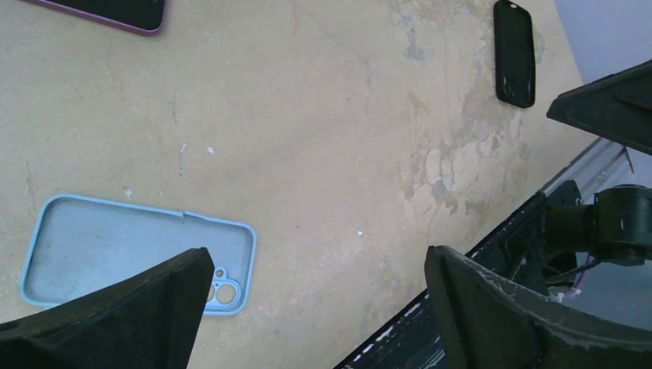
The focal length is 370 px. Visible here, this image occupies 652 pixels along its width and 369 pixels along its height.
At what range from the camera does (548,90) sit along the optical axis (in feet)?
1.858

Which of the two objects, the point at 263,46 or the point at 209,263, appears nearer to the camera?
the point at 209,263

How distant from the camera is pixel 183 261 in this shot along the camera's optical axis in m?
0.124

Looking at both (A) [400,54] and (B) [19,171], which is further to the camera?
(A) [400,54]

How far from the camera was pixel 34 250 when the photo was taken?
25.4cm

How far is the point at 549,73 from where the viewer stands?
1.872 ft

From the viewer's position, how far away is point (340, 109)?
38.1cm

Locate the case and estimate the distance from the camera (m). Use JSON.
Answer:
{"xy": [114, 248], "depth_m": 0.275}

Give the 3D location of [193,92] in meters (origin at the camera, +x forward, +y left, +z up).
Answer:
(0.315, 0.111, 0.077)

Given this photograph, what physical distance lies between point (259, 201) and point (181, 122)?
0.300ft

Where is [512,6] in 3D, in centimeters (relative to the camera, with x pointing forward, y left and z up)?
(52.8, -27.0, 25.8)

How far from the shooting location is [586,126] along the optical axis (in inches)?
8.86

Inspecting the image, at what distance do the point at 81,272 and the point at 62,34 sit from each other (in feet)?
0.565

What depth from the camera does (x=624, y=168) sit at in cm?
64.1

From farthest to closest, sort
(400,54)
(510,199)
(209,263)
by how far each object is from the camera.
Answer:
(510,199), (400,54), (209,263)

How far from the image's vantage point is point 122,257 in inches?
10.90

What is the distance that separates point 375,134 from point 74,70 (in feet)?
0.884

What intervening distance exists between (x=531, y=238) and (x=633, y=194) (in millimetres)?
129
